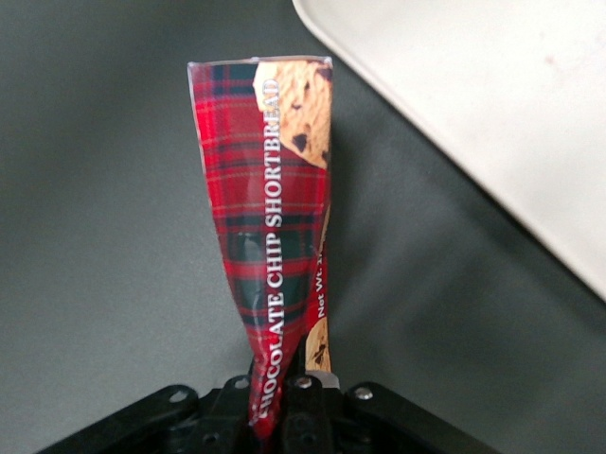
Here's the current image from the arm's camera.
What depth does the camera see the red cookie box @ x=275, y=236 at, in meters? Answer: The camera is 0.089 meters from the red cookie box @ x=275, y=236.
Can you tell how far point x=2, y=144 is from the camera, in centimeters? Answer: The camera is 21.3 centimeters from point x=2, y=144.
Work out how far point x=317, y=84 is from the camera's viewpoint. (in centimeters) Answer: It's 8.7 centimeters away.
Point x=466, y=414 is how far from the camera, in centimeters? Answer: Roughly 19.0 centimeters.
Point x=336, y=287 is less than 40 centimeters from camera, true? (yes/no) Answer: yes
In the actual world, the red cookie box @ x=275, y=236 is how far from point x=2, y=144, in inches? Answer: About 8.5 inches, straight-line.
